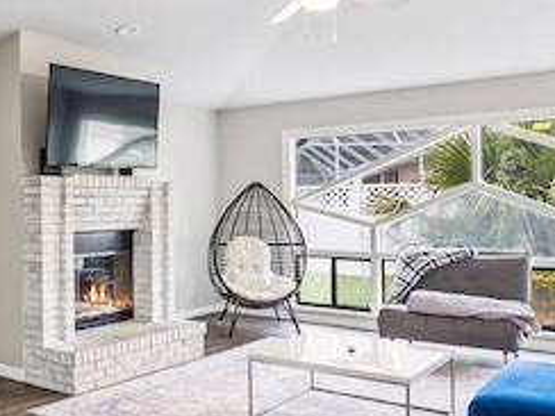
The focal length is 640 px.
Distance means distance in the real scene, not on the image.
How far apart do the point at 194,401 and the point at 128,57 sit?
9.90 feet

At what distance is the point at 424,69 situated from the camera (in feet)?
20.8

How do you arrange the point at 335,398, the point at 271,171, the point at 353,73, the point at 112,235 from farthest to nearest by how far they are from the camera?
the point at 271,171 > the point at 353,73 > the point at 112,235 > the point at 335,398

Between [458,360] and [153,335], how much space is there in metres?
2.56

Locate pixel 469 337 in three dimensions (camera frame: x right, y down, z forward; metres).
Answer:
(1.41, 1.02, 5.63)

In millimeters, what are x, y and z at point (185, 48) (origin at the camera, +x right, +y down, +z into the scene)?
(-826, -1391, 5600)

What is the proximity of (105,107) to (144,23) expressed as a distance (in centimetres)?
72

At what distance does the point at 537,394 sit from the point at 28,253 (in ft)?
10.5

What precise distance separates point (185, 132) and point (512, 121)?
316 cm

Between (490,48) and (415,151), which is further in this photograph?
(415,151)

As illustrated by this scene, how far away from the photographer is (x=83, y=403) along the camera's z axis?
13.3 feet

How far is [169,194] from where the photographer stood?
5.60 metres

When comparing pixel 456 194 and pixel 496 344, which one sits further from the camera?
pixel 456 194

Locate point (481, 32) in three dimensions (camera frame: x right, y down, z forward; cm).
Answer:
(145, -133, 550)

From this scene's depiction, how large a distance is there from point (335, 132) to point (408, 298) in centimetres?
215

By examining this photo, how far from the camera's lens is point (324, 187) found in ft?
24.6

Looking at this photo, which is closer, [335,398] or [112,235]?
[335,398]

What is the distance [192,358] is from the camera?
5356mm

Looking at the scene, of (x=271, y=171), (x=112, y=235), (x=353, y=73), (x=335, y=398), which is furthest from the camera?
(x=271, y=171)

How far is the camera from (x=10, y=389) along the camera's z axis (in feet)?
14.0

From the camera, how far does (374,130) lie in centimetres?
715

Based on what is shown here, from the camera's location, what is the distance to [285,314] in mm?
7518

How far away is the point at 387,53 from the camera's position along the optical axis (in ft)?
19.5
